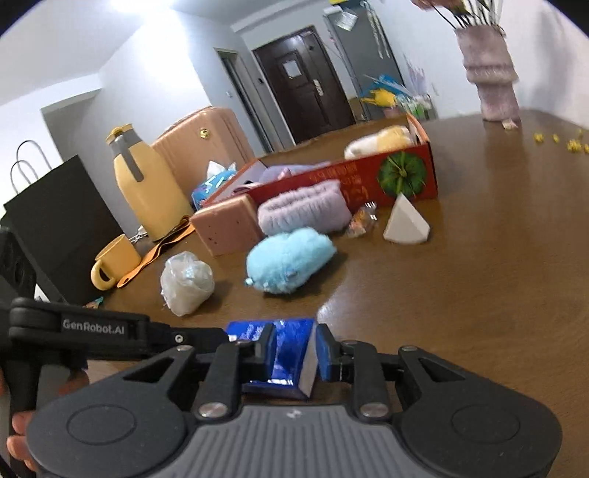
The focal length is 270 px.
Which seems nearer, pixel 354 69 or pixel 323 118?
pixel 354 69

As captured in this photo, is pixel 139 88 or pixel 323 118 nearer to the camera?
pixel 139 88

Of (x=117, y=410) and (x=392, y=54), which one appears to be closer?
(x=117, y=410)

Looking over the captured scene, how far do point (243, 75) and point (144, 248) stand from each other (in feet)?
13.362

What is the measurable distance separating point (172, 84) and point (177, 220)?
9.133 ft

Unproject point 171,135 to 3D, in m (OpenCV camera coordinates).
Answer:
(-0.338, -0.354, 0.632)

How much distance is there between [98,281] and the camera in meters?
0.478

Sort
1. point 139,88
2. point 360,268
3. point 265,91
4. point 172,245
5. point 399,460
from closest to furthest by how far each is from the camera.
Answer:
point 399,460
point 360,268
point 172,245
point 139,88
point 265,91

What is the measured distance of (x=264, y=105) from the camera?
3879 millimetres

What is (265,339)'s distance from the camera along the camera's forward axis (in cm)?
11.2

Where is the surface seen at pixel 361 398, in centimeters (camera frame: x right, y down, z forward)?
(1.6, 3.3, 6.0)

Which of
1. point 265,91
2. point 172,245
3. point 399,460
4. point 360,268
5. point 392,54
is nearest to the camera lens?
point 399,460

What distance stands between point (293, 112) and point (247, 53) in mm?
1434

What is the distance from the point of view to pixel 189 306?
293 mm

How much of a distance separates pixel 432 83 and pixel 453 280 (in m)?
1.965

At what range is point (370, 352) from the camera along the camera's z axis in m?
0.091

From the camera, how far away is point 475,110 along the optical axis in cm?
95.7

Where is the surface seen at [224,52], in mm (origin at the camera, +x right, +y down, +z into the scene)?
(-1008, -3035, 2913)

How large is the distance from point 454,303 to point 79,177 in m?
0.781

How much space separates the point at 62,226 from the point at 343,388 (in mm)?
668

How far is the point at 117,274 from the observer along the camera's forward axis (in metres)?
0.523

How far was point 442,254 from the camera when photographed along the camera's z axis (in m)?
0.216

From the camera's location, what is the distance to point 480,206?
0.798 ft
